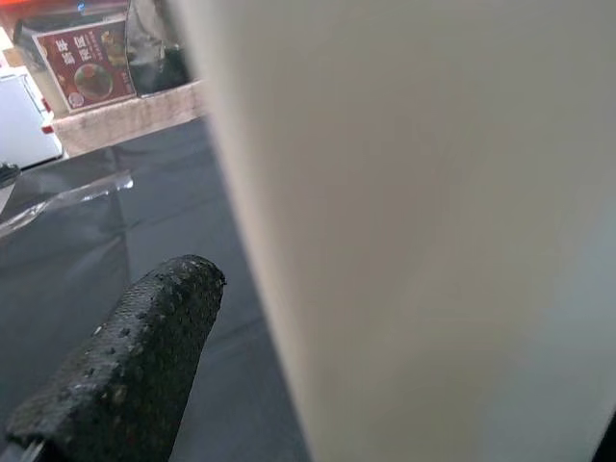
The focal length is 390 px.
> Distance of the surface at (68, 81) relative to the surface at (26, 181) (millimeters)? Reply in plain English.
In the real scene, the surface at (26, 181) and the surface at (68, 81) are separated by 571 mm, point to point.
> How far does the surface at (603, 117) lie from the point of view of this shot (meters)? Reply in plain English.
The camera is separated from the surface at (603, 117) by 0.064 m.
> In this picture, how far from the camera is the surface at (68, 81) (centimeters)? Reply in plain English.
The estimated depth of the surface at (68, 81) from the camera is 101.0 cm.
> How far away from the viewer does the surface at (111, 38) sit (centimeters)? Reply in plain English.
Relative to the camera, the surface at (111, 38) sits at a depth of 101.2 cm.
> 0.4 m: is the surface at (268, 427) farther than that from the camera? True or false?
false
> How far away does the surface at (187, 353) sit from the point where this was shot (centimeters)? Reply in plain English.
From where the picture was taken, the surface at (187, 353) is about 7.5 cm away.
